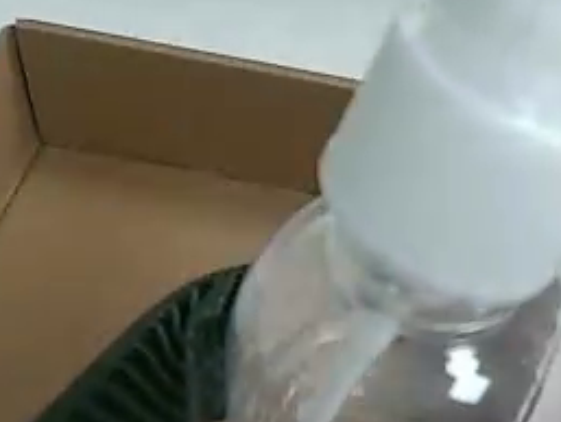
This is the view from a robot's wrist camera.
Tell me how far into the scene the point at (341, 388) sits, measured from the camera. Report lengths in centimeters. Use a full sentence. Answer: The camera sees the point at (341, 388) at a depth of 11.1 cm.
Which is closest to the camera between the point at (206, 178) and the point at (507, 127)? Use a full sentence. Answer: Of the point at (507, 127) and the point at (206, 178), the one nearer the lens is the point at (507, 127).
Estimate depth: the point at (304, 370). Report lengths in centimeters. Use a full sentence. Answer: The distance between the lens and the point at (304, 370) is 11.3 cm.
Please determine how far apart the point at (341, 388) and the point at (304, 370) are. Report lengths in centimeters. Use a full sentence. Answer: The point at (341, 388) and the point at (304, 370) are 0.5 cm apart.
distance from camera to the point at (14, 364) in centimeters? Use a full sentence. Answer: The range from the camera to the point at (14, 364) is 28.8 cm.
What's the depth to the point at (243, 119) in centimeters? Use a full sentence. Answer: From the lens, the point at (243, 119) is about 31.2 cm away.
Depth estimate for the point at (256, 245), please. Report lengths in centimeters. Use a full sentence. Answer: Seen from the camera, the point at (256, 245) lies at a depth of 31.3 cm.
